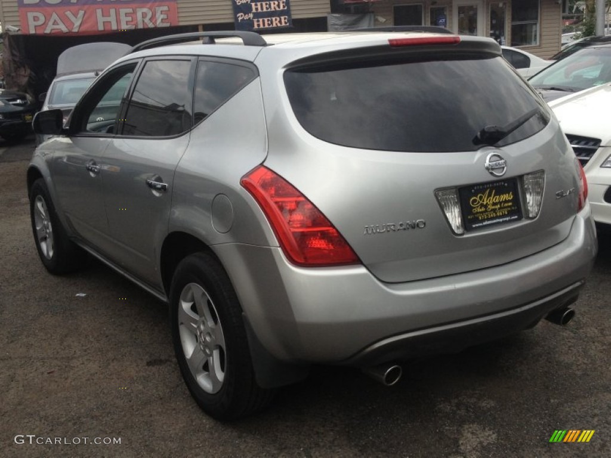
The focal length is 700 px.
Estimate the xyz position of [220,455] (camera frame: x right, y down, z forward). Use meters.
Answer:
(-0.36, 0.96, 2.95)

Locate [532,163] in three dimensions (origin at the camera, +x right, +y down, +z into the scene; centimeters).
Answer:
(97, -28, 296)

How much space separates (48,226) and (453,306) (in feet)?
12.5

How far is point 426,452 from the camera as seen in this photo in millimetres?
2887

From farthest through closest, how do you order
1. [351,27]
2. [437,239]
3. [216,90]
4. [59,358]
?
[351,27]
[59,358]
[216,90]
[437,239]

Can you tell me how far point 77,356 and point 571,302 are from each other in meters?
2.68

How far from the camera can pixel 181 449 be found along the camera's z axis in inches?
118

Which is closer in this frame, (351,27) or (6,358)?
(6,358)

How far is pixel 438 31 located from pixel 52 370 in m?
2.77

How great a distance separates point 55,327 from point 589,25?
24.6 metres

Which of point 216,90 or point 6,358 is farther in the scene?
point 6,358

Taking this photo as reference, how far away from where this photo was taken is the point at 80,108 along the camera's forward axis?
15.4 feet

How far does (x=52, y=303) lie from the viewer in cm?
491

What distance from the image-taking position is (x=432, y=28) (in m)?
3.72

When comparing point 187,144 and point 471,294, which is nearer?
point 471,294

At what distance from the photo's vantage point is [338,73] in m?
2.88

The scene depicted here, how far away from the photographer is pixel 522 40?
876 inches

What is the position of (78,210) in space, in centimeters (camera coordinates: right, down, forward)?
(-152, -13, 466)

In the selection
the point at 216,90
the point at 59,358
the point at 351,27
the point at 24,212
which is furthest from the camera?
the point at 351,27

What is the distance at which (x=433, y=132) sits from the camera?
9.22 feet

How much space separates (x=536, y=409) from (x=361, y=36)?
189 centimetres

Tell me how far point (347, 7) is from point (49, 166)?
55.1 feet

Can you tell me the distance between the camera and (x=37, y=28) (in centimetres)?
1828
